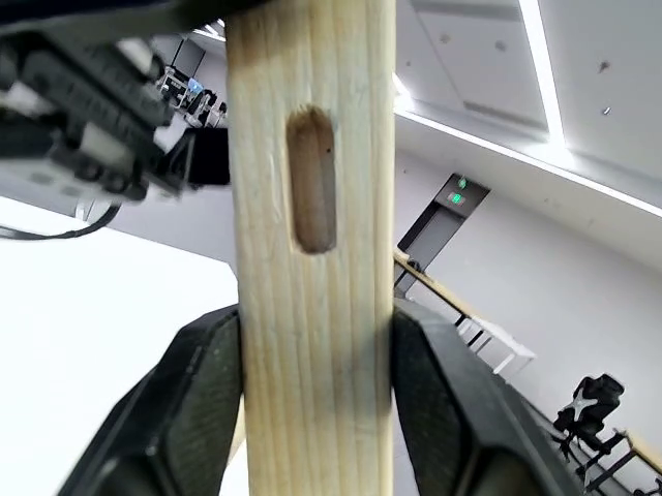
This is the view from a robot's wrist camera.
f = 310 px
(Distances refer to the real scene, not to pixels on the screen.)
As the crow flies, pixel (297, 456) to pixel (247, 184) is seven centimetres.
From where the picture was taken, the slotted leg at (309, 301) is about eight centimetres away.
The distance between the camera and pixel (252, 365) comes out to eight centimetres.
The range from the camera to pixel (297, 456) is nine centimetres.
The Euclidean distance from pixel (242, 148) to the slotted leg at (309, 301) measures four centimetres.
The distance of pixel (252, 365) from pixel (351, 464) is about four centimetres.
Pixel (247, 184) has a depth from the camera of eight centimetres.
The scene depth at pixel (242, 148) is eight centimetres.
